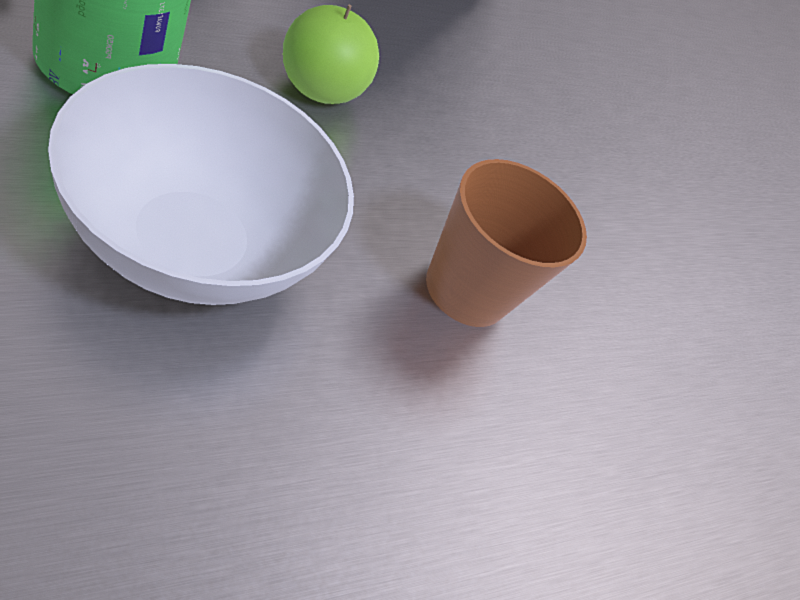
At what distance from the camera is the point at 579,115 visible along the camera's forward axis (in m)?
0.718

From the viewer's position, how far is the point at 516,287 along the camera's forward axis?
0.472m

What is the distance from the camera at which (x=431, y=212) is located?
0.566 m

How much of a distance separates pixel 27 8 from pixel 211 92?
0.160 m

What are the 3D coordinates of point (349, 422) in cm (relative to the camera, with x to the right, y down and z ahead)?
(-2.8, 6.7, 43.9)

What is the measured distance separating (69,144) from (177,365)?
5.12 inches

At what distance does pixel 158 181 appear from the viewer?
0.481 meters

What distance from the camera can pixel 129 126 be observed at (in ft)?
1.528

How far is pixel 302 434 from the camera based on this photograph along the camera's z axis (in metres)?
0.423

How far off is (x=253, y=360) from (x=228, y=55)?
0.852 ft

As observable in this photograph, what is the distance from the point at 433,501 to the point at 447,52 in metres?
0.420

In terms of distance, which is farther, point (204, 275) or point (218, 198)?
point (218, 198)

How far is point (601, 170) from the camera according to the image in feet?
2.226

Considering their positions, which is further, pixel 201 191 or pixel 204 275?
pixel 201 191

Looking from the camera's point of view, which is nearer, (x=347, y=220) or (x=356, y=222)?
(x=347, y=220)

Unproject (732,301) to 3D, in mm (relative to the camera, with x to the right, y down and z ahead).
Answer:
(264, 1, 638)

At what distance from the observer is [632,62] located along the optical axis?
2.681ft
